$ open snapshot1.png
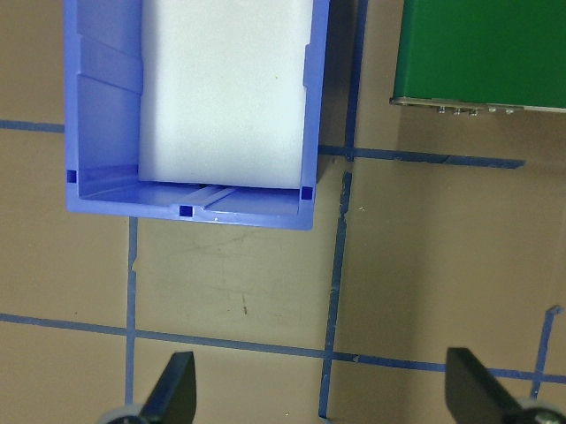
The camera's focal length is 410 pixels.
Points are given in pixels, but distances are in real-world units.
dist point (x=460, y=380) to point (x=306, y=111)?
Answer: 22.5 cm
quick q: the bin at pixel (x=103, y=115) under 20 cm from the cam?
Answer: No
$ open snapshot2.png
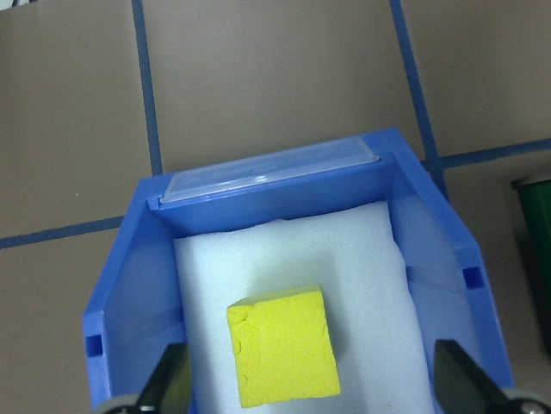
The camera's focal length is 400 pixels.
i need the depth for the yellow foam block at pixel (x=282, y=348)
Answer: 23.8 cm
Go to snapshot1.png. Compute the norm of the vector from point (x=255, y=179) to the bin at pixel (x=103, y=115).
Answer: 15.2 cm
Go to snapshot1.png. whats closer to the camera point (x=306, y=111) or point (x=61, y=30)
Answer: Point (x=306, y=111)
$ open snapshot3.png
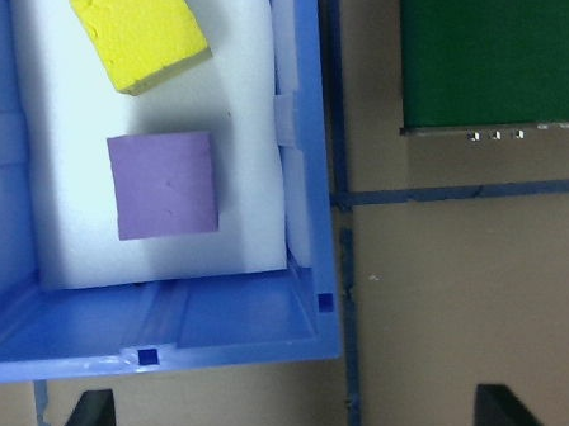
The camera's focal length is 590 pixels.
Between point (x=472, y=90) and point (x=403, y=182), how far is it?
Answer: 9.6 cm
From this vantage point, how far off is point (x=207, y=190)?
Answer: 34.3 cm
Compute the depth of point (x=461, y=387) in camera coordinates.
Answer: 47.4 cm
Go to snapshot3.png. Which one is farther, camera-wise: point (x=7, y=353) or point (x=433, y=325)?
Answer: Point (x=433, y=325)
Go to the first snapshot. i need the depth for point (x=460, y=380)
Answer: 12.8 cm
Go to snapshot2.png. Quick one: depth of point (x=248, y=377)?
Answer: 23.8 cm
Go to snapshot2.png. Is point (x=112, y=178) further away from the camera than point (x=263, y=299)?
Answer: Yes
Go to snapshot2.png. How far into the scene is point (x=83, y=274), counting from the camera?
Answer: 35.2 cm
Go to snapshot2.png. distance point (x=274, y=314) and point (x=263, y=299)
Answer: 1.8 cm
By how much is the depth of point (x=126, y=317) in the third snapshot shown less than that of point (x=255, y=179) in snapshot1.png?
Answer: 6.7 cm
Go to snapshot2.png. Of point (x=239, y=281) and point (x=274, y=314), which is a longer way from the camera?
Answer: Point (x=239, y=281)
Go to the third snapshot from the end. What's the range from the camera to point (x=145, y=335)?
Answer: 50.0 cm
